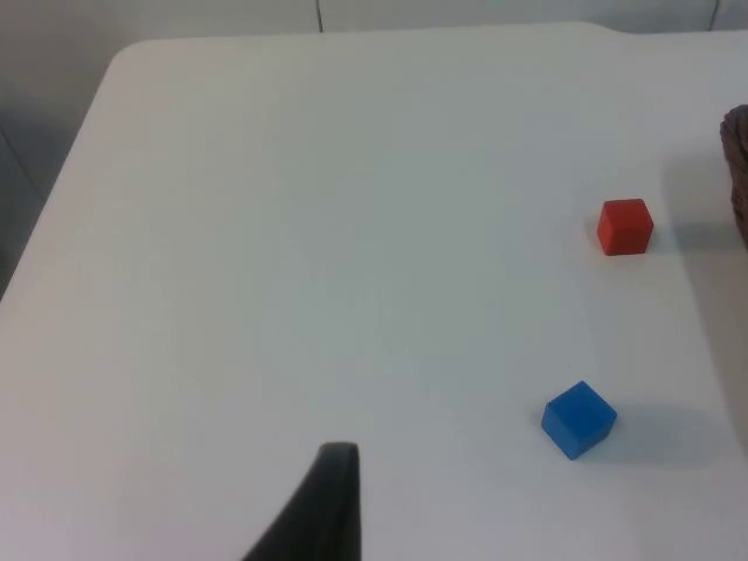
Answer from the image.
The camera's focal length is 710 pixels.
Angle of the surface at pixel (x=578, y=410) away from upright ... 89°
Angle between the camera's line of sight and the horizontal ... 49°
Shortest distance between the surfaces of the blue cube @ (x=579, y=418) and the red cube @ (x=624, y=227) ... 0.132m
